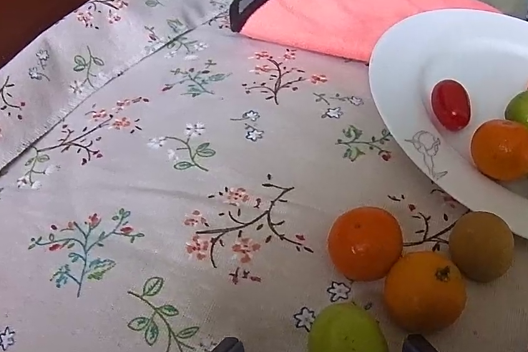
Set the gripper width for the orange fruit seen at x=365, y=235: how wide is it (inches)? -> Probably around 1.1 inches.
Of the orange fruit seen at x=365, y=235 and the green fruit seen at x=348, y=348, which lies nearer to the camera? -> The nearer one is the green fruit.
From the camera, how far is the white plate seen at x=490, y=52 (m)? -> The white plate seen at x=490, y=52 sits about 0.287 meters away.
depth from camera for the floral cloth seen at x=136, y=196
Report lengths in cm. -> Somewhere near 20.6 centimeters.
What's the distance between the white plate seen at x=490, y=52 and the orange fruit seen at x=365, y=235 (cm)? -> 19.3 centimeters
